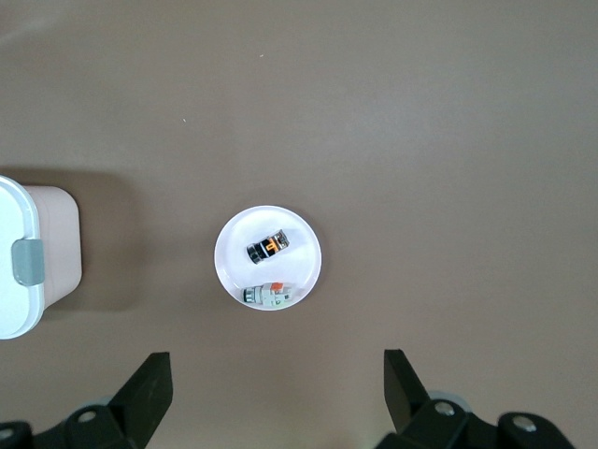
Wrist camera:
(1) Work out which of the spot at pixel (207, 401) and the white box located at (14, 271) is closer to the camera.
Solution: The white box located at (14, 271)
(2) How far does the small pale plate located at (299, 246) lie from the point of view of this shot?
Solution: About 63.0 cm
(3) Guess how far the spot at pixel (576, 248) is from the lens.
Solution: About 61.0 cm
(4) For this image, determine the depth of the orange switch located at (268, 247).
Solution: About 59.6 cm
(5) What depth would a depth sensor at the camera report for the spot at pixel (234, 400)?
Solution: About 68.4 cm
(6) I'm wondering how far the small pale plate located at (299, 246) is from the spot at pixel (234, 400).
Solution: About 32.6 cm
